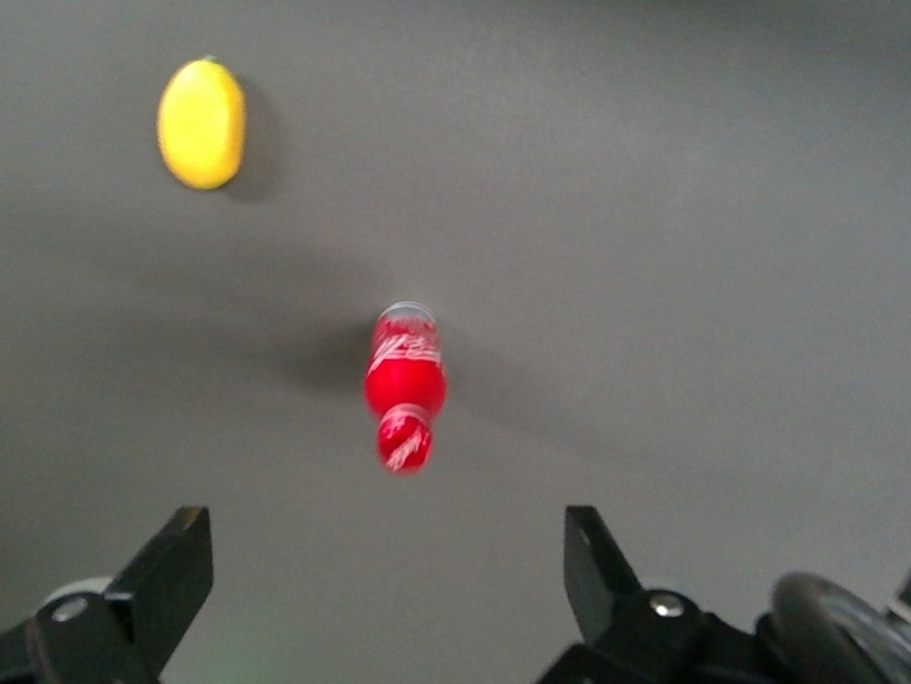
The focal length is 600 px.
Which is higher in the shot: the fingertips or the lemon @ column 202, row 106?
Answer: The lemon @ column 202, row 106 is higher in the shot.
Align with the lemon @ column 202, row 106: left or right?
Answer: Left, judging by the image.
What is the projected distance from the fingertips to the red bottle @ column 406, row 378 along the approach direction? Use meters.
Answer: That'd be 0.177 meters.
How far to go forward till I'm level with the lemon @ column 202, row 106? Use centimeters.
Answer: Roughly 24.6 centimeters ahead of the tips.
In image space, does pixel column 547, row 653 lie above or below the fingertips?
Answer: Pixel column 547, row 653 appears below the fingertips in the image.
